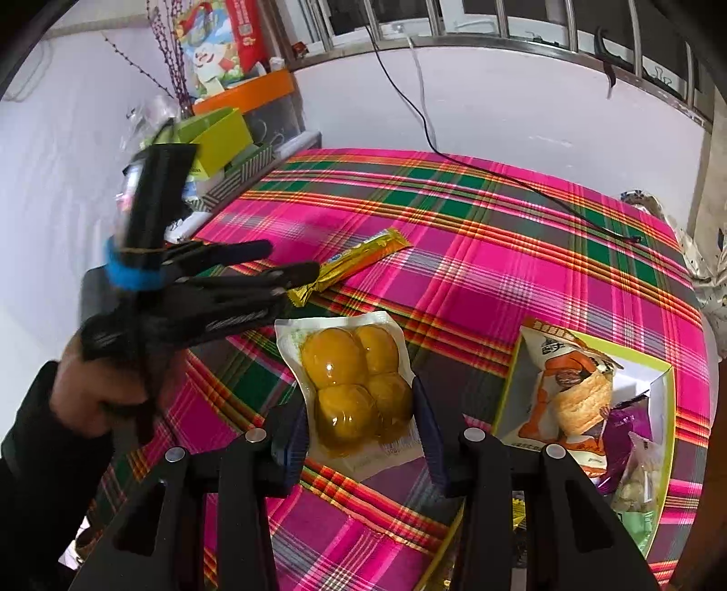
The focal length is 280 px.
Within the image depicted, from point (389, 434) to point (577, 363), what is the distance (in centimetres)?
11.5

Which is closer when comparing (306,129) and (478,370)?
(478,370)

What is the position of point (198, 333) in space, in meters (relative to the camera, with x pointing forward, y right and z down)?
(0.123, -0.083, 0.012)

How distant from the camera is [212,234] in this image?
0.406 m

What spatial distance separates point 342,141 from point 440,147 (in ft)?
0.925

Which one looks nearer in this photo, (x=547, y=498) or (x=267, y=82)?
(x=547, y=498)

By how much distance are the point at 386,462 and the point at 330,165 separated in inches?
19.17

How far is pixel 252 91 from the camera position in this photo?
1.547ft

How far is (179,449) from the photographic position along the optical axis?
64 millimetres

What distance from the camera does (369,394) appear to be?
0.333 feet

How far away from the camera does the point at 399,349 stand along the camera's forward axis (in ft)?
0.419

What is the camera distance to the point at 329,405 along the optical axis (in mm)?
98

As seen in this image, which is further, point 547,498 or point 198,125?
point 198,125

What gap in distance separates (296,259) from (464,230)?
19.3 centimetres

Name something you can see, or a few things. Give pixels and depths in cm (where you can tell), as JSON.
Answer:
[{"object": "orange pastry pack", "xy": [573, 391], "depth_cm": 11.4}, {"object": "yellow-green box", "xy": [654, 387]}]

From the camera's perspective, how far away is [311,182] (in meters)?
0.430

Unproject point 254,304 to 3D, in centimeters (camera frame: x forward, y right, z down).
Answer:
(14.4, -5.9, -0.2)

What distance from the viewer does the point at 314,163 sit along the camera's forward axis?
485 mm
